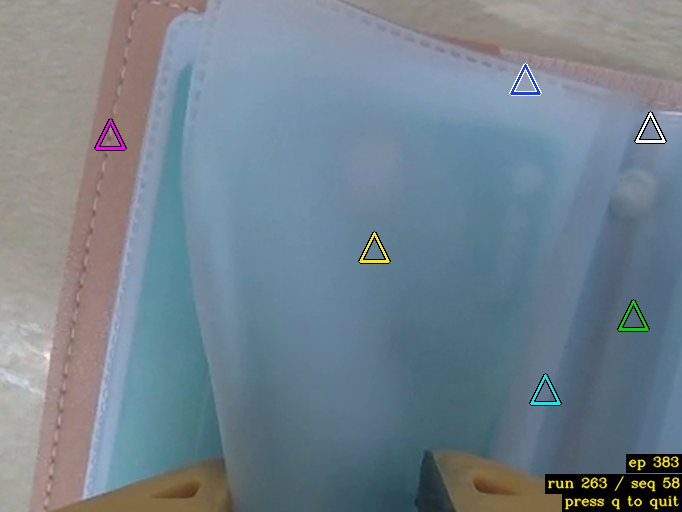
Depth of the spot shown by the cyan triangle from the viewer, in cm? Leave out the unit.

10.0

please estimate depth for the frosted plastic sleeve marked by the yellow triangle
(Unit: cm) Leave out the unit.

9.1

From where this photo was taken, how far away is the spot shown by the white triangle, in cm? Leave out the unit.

9.6

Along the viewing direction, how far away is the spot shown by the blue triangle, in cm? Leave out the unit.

9.4

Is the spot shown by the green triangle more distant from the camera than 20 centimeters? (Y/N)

N.

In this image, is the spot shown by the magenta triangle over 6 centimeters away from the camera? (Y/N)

Y.

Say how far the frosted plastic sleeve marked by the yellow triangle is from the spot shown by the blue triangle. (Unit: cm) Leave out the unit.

3.2

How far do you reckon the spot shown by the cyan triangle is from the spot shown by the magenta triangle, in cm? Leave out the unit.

7.9

